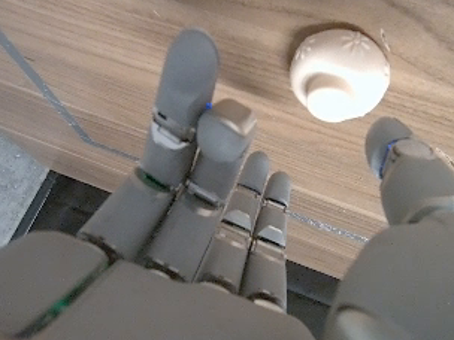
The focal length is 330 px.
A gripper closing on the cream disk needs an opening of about 1.8 inches.
